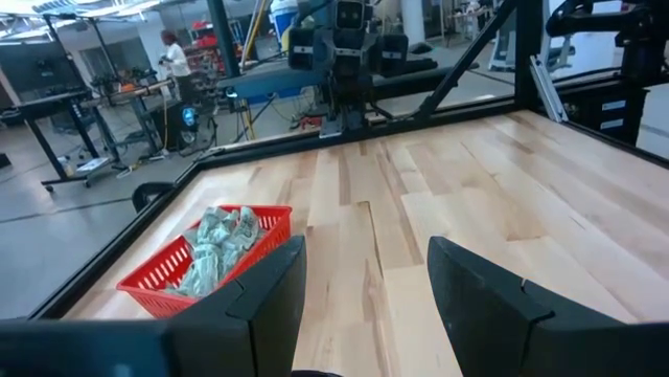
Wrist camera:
Can you tell how far the point at (152,42) is from the camera? No need to be exact. about 304 cm
Can you tell how far the point at (102,218) is from the camera? No need to be exact. about 213 cm
Can you tell how far the point at (460,106) is from the camera? No need to be exact. about 54 cm
Can you tell how far the point at (113,215) is from the camera? No need to be exact. about 215 cm
Can you tell how far the point at (484,174) is from the camera? No need to be exact. about 38 cm
